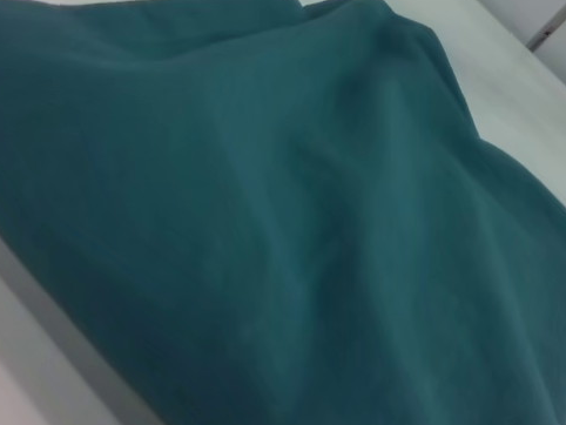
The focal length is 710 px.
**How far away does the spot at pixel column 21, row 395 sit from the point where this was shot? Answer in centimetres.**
Around 18.3 cm

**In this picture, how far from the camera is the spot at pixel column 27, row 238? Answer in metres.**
Around 0.200 m

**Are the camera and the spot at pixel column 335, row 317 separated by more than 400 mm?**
No

